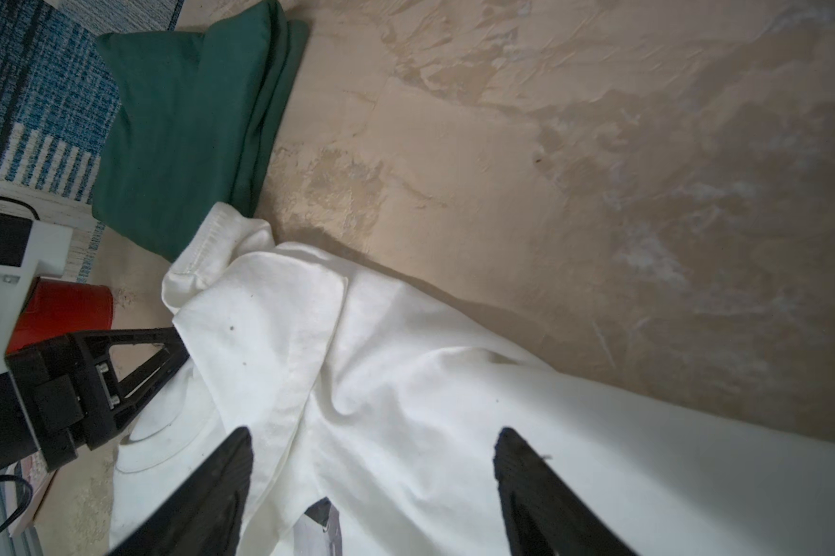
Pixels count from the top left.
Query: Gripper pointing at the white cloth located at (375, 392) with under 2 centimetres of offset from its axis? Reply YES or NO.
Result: NO.
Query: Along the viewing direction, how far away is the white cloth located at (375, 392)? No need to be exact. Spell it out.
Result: Eighteen centimetres.
